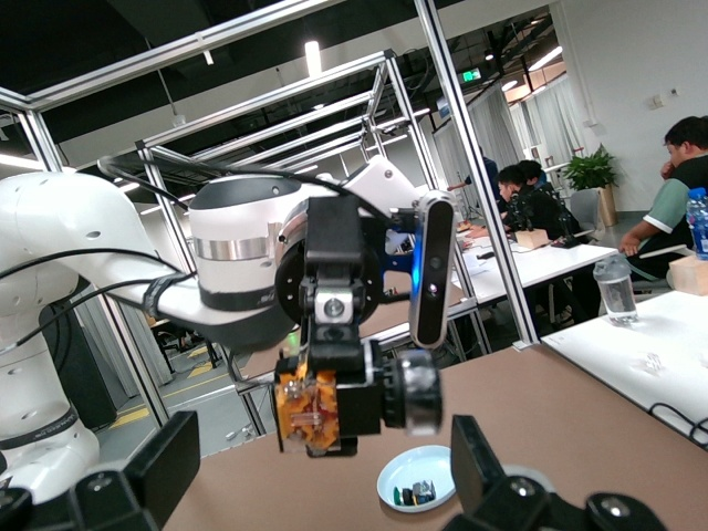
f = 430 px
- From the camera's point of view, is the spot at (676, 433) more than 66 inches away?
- no
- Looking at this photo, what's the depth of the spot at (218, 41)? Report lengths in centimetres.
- I'd say 124.6 centimetres.
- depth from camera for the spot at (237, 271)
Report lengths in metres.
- Looks like 0.359 metres.
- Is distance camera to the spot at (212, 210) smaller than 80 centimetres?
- yes
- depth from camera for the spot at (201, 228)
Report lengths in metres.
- 0.358 metres from the camera.
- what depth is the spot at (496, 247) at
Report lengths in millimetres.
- About 1299 millimetres.
